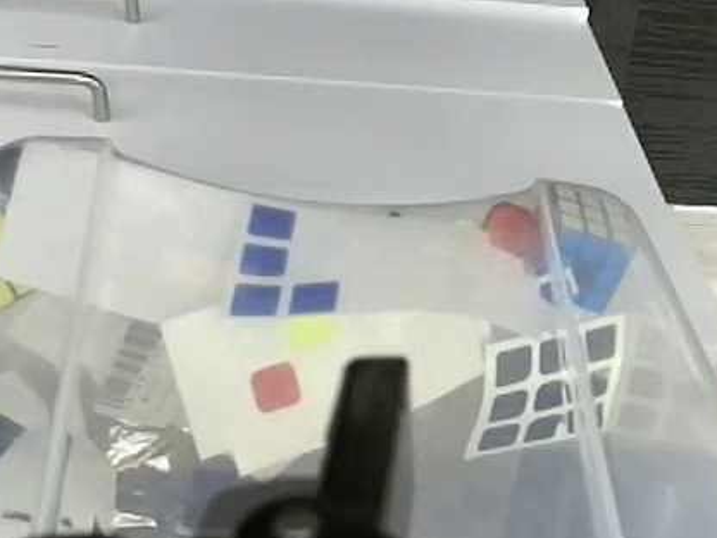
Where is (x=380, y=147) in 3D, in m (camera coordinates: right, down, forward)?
(0.014, -0.075, 0.783)

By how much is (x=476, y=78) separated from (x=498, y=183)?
0.488 ft

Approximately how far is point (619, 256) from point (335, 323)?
0.101 m

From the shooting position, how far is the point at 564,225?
0.433 m

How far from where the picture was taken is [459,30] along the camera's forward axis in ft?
3.117

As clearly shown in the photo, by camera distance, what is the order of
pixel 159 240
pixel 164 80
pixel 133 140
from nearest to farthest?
pixel 159 240 → pixel 133 140 → pixel 164 80

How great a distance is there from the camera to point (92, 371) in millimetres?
415

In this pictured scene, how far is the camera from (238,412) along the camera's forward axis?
0.429 metres

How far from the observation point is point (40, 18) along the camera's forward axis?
896mm

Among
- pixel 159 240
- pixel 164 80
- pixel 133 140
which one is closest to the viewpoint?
pixel 159 240

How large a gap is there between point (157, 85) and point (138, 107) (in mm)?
32

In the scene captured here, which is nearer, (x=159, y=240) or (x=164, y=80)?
(x=159, y=240)

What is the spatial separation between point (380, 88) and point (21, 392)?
500 mm

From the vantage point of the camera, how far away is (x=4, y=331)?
40.6 cm

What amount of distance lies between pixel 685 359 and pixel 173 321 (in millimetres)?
163

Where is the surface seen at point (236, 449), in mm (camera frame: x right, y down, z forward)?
(-40, 61, 436)

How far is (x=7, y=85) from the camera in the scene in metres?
0.804

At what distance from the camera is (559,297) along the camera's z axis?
41.4 cm

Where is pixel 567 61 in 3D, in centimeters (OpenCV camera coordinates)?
(15.6, -15.4, 92.6)

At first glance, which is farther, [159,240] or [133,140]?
[133,140]

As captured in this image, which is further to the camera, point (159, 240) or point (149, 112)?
point (149, 112)

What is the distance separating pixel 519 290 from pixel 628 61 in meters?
1.116

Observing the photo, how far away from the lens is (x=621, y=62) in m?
1.476
